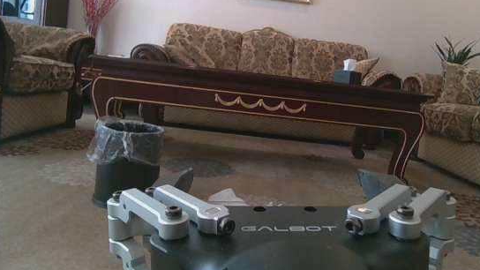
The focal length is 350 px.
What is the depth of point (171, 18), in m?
3.766
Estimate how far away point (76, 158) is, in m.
1.674
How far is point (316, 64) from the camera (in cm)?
347.5
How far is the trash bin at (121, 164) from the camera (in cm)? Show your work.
Real span: about 24.1 cm
Opposite edges: (89, 160), (159, 169)
Apparent span = sqrt((159 - 89)^2 + (169 - 160)^2) = 71 px
Depth = focal length * real span / apparent span = 350 * 24.1 / 71 = 118.8 cm
